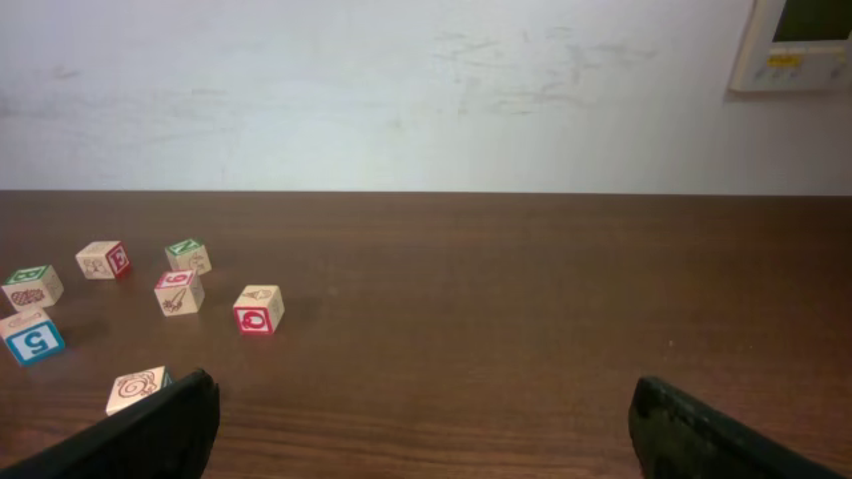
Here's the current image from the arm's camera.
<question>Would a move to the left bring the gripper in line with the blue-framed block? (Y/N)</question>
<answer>Y</answer>
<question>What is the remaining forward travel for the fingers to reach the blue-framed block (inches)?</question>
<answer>8.1</answer>
